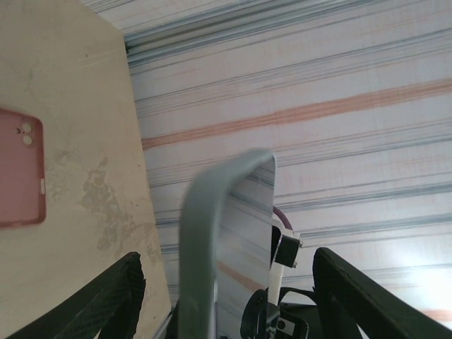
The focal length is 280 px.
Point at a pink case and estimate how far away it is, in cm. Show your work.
Pixel: (21, 169)
Edges: (23, 114), (23, 226)
Apparent size = 226 - 114 = 112 px
Real size ≈ 15.1 cm
Distance from the camera = focal length · real size / apparent size = 280 · 15.1 / 112 = 37.8 cm
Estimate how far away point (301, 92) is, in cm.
66.8
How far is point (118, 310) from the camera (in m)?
0.082
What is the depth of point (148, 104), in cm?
74.7
